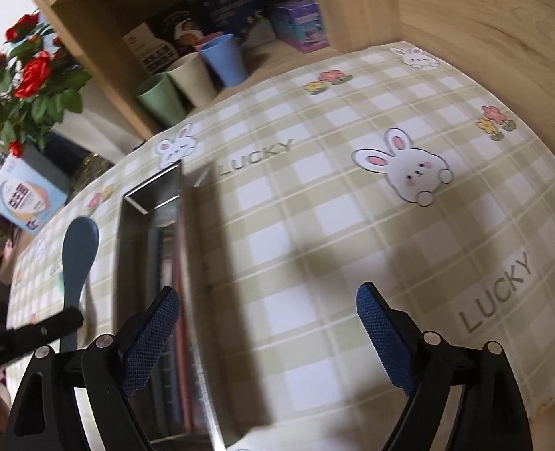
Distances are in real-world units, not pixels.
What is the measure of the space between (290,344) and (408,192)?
0.161m

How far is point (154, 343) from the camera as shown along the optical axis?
8.1 centimetres

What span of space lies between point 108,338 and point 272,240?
0.162 metres

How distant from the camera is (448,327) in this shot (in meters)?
0.137

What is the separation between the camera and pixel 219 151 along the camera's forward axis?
30.6 centimetres

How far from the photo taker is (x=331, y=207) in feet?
0.706

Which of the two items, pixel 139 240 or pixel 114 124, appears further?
pixel 114 124

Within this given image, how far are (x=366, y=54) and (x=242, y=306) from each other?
17.18 inches

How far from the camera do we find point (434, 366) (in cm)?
5.6

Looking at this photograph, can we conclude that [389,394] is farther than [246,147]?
No

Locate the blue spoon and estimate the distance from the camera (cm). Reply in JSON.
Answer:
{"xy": [78, 255], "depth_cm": 16.6}

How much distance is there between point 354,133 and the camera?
9.90 inches

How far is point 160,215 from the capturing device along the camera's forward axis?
28.1 centimetres

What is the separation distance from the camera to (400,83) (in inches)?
10.90

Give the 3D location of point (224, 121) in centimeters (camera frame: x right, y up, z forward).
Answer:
(-7.7, 15.4, 34.0)

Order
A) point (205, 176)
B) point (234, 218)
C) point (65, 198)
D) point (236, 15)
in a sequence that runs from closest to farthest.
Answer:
point (234, 218)
point (205, 176)
point (236, 15)
point (65, 198)

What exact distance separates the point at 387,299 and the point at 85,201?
1.732 feet

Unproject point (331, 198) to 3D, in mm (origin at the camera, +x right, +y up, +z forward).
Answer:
(49, 25, 220)
